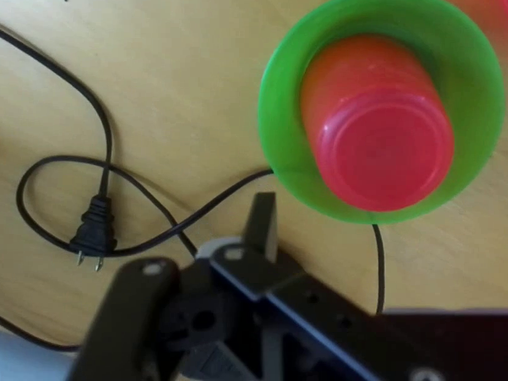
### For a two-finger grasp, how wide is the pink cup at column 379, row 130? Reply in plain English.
The span of the pink cup at column 379, row 130 from edge to edge is 5.6cm.

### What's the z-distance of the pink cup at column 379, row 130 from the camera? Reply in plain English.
The pink cup at column 379, row 130 sits 17.8cm from the camera.

